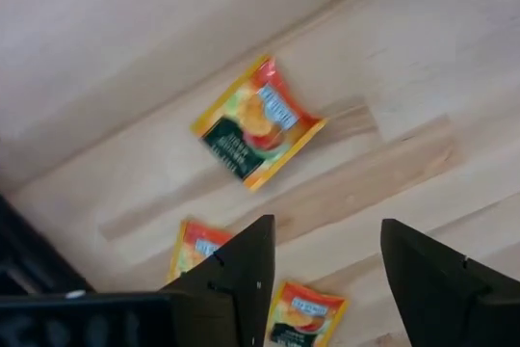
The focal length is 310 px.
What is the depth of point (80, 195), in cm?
23.9
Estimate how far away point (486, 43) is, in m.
0.204
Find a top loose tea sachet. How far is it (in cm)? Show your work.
Position in the image: (258, 120)
Endpoints: (221, 159), (290, 93)
Span in the image = √((290 - 221)² + (159 - 93)²) = 95 px
Physical span ≈ 6.8 cm
Distance from the camera = focal length · physical span / span in the image = 310 · 6.8 / 95 = 22.2 cm
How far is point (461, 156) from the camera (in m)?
0.233
